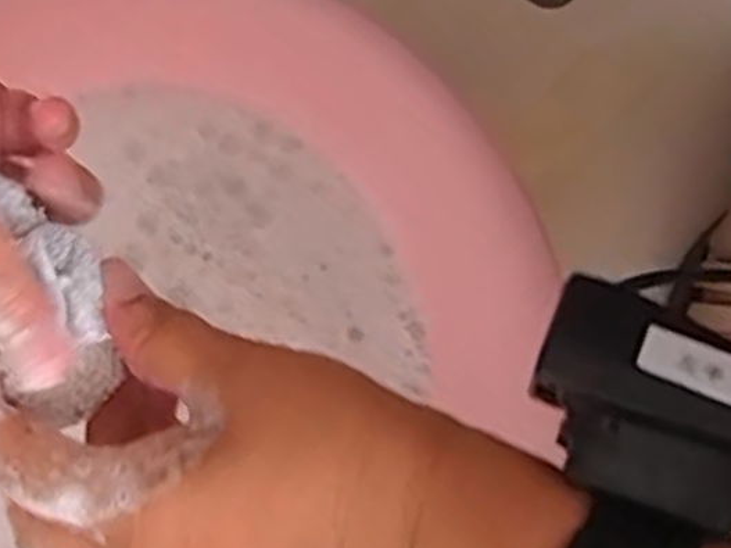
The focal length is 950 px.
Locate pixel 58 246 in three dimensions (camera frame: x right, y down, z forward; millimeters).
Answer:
(-88, -8, 263)

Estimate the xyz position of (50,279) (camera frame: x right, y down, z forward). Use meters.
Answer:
(-0.087, 0.002, 0.254)

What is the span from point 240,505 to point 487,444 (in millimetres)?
61

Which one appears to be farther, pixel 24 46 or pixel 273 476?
pixel 24 46

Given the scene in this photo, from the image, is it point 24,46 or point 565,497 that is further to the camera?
point 24,46

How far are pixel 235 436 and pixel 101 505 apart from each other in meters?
0.037

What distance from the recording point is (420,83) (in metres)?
0.399

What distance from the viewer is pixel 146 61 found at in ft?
1.469

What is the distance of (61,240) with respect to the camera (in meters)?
0.265

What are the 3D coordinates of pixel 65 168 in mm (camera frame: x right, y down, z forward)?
(-90, -31, 273)

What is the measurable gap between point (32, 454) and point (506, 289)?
0.224 meters

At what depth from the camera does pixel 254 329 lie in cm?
45.1

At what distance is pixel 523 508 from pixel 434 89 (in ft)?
0.713

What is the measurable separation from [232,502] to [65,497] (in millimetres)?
43

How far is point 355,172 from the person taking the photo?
0.443 meters

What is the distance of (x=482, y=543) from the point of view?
221 mm

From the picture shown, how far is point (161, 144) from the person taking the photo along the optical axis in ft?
1.465

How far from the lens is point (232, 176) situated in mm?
458

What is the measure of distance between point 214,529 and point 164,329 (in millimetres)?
57

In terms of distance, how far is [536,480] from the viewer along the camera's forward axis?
0.751ft
